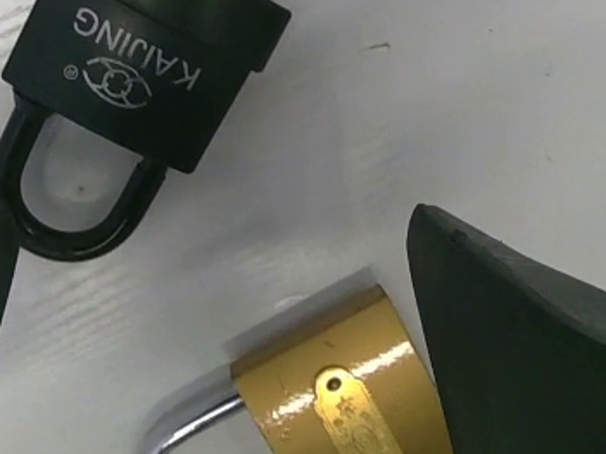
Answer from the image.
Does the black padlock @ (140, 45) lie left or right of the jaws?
It's left for the black padlock @ (140, 45).

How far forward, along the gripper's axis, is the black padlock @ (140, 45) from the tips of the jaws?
It's 33 mm.

